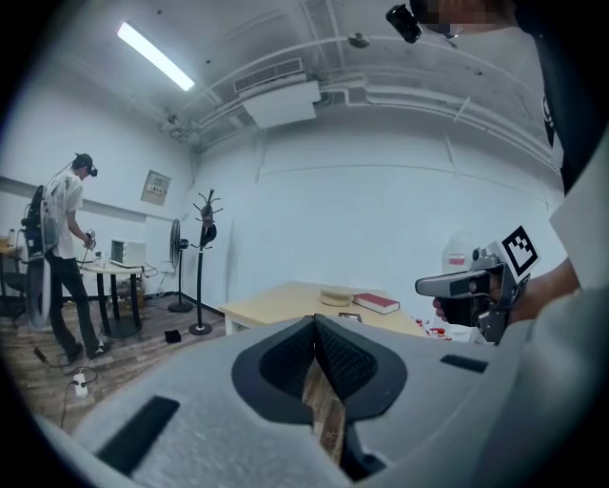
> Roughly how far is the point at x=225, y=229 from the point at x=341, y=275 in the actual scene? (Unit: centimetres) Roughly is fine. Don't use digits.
one hundred seventy-seven centimetres
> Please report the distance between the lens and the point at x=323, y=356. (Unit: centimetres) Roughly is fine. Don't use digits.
nine centimetres
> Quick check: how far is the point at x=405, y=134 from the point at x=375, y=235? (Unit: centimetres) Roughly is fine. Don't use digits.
one hundred forty-three centimetres
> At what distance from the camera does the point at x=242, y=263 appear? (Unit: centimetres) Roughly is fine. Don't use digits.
one hundred eighty-three centimetres
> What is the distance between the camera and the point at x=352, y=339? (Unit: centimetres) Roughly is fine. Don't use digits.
seven centimetres
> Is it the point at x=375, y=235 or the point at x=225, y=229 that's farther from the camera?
the point at x=225, y=229
